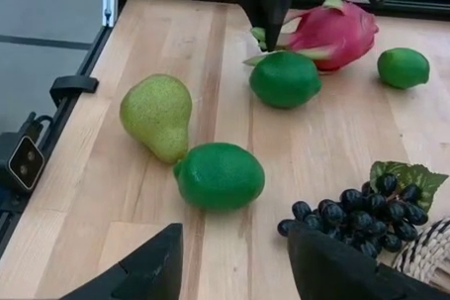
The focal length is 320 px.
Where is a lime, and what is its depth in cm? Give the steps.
Location: (284, 80)
Endpoints: (255, 93), (314, 65)
Size in the image = sqrt((314 - 255)^2 + (93 - 65)^2) = 65 px
Physical size: about 7.7 cm
Depth = focal length * physical size / size in the image = 320 * 7.7 / 65 = 37.9 cm
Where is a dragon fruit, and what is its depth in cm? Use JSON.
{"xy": [336, 36], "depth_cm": 40.6}
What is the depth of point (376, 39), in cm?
52.2
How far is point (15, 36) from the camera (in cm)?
189.0
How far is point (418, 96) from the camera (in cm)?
44.3
